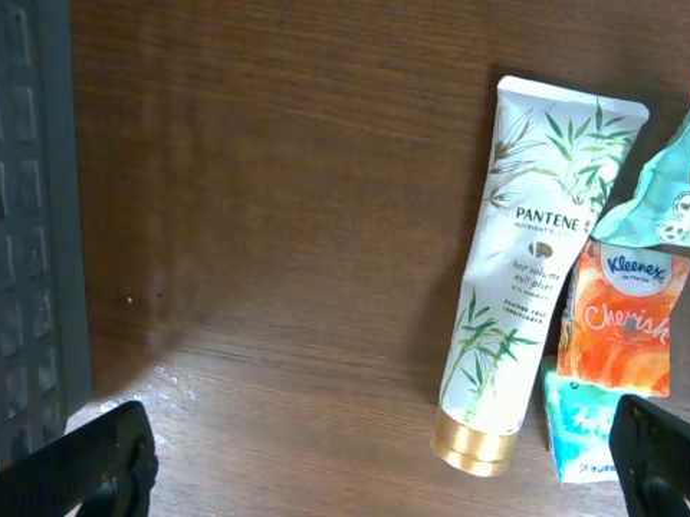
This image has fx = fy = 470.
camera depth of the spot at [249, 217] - 29.6 centimetres
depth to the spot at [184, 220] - 30.6 centimetres
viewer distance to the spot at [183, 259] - 31.3 centimetres
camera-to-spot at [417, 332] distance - 29.1 centimetres
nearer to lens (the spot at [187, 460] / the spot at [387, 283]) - the spot at [387, 283]
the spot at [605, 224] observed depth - 23.2 centimetres
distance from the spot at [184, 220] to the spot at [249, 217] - 4.4 centimetres
